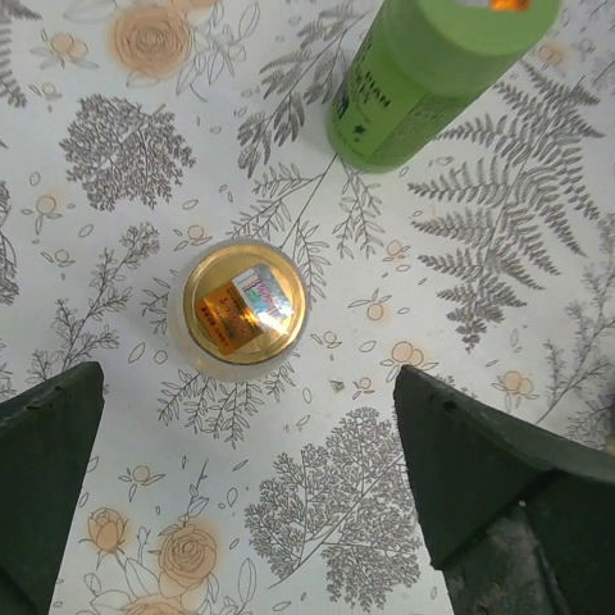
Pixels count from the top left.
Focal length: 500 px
> How far away from the viewer does the green bottle sit, in mm?
165
> How wide is the gold cap, so I know how far to open the claw, in mm?
36
> At what distance from the camera does the gold cap appear, in mm?
146
